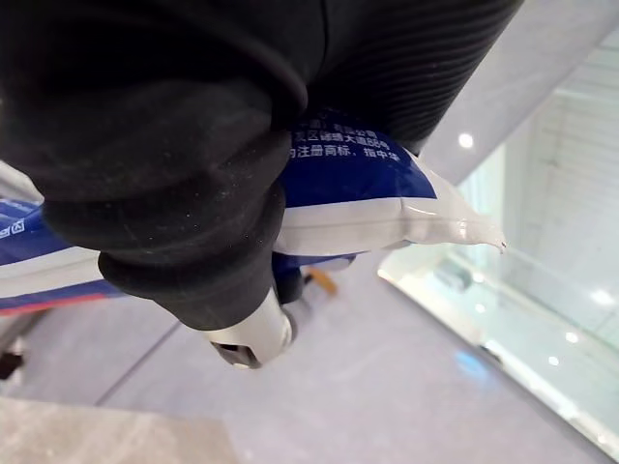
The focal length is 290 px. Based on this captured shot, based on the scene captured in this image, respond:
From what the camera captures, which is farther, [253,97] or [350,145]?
[350,145]

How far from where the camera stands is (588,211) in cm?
87.9

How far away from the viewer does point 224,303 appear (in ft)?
0.23

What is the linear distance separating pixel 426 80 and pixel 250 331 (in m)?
0.10

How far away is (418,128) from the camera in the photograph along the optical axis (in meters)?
0.11

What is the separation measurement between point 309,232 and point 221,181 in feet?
0.12

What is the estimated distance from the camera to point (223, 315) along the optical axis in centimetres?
7.6

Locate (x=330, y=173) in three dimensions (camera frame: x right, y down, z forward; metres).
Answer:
(0.008, -0.020, 0.083)

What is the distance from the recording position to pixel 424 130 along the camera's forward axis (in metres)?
0.11

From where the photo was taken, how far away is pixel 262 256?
0.227 feet

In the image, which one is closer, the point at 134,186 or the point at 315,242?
the point at 134,186

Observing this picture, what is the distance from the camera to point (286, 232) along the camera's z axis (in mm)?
83

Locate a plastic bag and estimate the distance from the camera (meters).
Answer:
(357,192), 0.082 meters

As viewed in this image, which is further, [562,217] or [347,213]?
[562,217]

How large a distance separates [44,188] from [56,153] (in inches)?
0.47

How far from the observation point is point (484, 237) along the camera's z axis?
3.62 inches

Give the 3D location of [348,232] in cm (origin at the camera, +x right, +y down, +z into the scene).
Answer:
(1.3, -0.3, 8.2)

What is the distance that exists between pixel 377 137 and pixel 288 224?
4.2 centimetres
